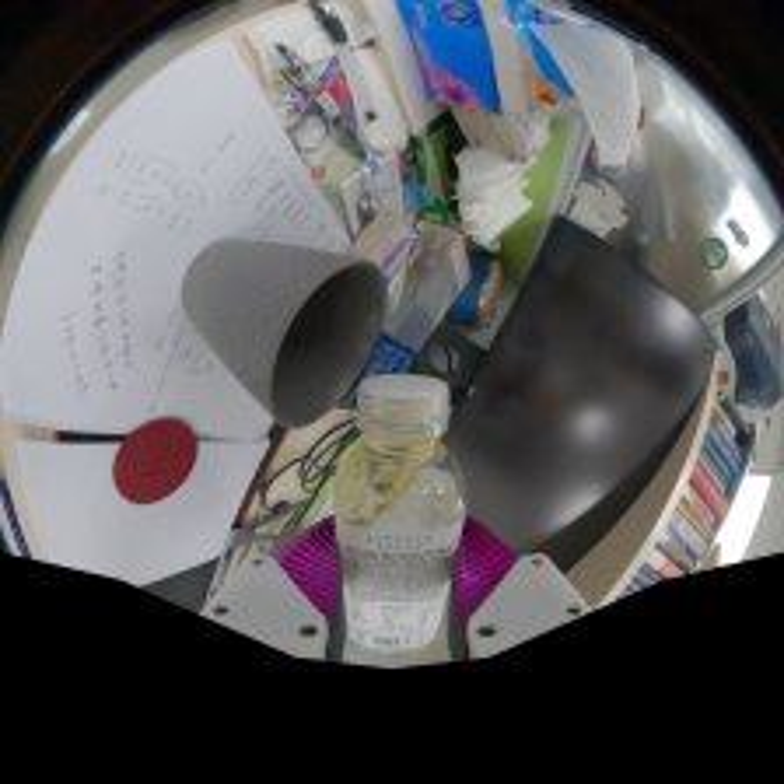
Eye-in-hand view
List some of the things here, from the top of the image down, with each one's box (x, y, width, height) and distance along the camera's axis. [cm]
- white tissue: [455, 147, 77, 98], 25.2 cm
- black monitor: [448, 217, 270, 353], 33.7 cm
- gray cup: [182, 238, 206, 189], 18.1 cm
- red round coaster: [112, 420, 84, 84], 17.3 cm

